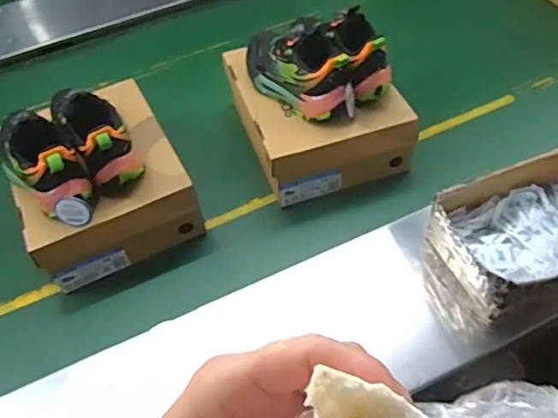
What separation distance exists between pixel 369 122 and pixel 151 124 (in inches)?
13.62

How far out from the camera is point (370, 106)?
2.865 feet

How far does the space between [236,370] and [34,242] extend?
0.66 metres

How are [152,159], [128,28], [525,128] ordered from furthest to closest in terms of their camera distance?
[128,28], [525,128], [152,159]

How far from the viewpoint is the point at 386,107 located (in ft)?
2.84

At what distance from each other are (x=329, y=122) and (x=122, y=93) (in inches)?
13.70

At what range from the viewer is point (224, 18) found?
4.478 ft

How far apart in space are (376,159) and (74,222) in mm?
468

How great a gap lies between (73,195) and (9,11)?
2.750 feet

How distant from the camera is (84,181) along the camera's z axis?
760 mm

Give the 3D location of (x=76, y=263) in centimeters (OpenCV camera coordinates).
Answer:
(-28.8, 7.7, 79.0)

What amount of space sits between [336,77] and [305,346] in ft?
2.19

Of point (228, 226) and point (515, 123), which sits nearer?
point (228, 226)

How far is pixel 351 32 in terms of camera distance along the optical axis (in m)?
0.83

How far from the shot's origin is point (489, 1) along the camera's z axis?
1.30 meters

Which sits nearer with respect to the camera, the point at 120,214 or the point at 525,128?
the point at 120,214

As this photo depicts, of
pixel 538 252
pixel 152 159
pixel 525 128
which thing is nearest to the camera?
pixel 538 252

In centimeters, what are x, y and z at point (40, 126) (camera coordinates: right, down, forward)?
(-32.5, -11.3, 75.7)

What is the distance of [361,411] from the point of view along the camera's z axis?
173 mm

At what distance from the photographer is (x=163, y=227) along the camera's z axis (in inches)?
32.90

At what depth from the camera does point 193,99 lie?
1140 millimetres

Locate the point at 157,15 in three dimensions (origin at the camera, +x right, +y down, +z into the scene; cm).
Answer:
(-28.8, -45.8, 131.9)

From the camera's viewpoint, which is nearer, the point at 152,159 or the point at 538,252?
the point at 538,252
